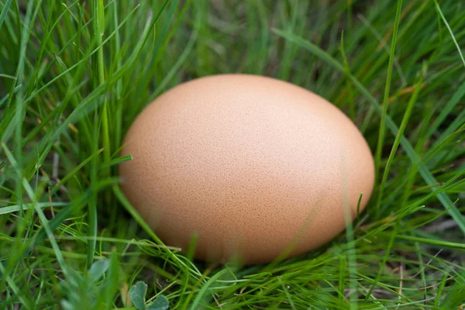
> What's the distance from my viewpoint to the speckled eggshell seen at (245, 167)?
15.4 cm
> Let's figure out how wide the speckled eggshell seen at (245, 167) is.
4.1 cm
